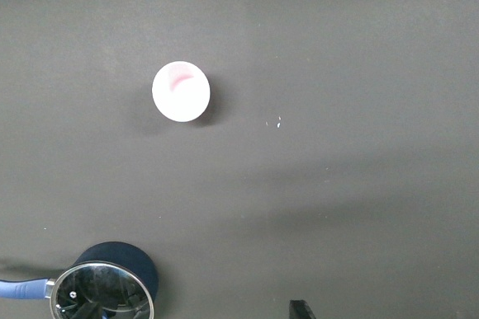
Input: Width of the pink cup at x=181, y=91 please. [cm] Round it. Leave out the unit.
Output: 8
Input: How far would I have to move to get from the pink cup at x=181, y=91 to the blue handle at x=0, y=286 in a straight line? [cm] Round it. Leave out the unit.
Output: 44
